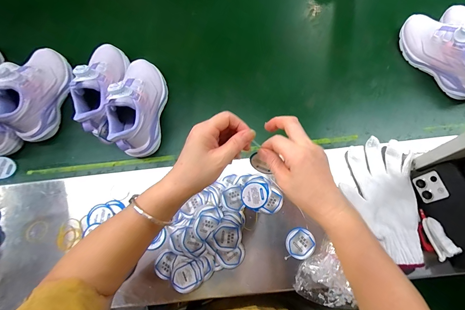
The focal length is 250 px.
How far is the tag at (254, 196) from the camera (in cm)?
45.5
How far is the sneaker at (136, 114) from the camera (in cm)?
48.9
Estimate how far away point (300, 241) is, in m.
0.43
